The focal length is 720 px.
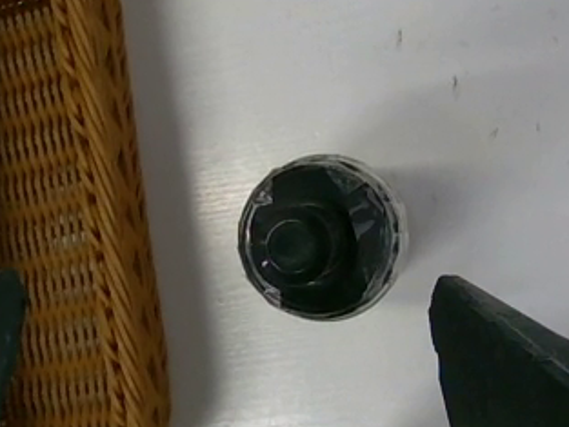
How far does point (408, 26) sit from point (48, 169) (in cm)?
20.3

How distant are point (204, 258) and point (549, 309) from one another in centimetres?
17.0

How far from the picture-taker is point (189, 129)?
0.38 meters

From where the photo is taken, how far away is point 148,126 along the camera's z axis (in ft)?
1.24

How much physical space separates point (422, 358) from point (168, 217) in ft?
0.48

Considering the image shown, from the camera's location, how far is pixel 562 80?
1.108 ft

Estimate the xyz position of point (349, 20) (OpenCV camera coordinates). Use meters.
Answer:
(0.033, -0.097, 0.359)

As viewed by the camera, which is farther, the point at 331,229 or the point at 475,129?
the point at 475,129

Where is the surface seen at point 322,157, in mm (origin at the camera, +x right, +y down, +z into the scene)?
(14, -21, 261)

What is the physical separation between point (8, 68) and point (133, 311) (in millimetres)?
164

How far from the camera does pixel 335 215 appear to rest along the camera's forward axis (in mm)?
242

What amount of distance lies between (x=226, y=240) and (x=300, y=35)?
0.367 ft

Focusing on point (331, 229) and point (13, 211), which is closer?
point (331, 229)

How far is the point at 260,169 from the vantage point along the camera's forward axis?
0.37 metres

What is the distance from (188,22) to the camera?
376mm

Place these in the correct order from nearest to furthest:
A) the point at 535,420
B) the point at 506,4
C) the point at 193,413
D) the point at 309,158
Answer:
1. the point at 535,420
2. the point at 309,158
3. the point at 506,4
4. the point at 193,413

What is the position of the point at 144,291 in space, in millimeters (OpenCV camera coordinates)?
(-71, 39, 359)

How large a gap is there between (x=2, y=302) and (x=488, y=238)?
256 millimetres

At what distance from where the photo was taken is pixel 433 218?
0.35 m

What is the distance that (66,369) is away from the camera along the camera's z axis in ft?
1.24

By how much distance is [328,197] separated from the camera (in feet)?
0.81

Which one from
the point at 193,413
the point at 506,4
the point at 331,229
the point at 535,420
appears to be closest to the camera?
the point at 535,420

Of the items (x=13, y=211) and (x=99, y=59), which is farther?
(x=13, y=211)
